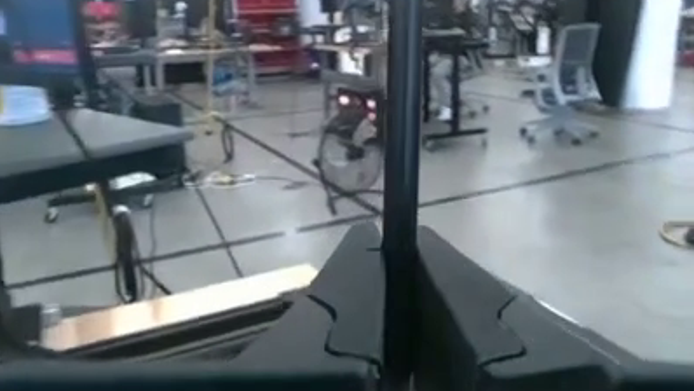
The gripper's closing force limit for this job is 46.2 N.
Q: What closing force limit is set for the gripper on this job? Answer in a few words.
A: 46.2 N
Q: Distance from camera: which is greater, point (95, 292) or point (208, 192)?
A: Point (208, 192).
Q: Relative to point (665, 316), how far back does point (321, 159) sit?
A: Around 1.48 m.
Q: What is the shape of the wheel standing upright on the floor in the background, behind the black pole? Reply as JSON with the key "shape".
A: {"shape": "round"}
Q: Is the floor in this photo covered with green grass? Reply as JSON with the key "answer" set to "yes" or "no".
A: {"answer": "no"}
Q: Please estimate how far point (665, 316) lies from the spot at pixel (394, 96).
A: Around 2.58 m.
Q: What's the camera depth reading for the spot at pixel (394, 96)?
A: Around 0.09 m.
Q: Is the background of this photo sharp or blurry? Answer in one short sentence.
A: The background is blurry.
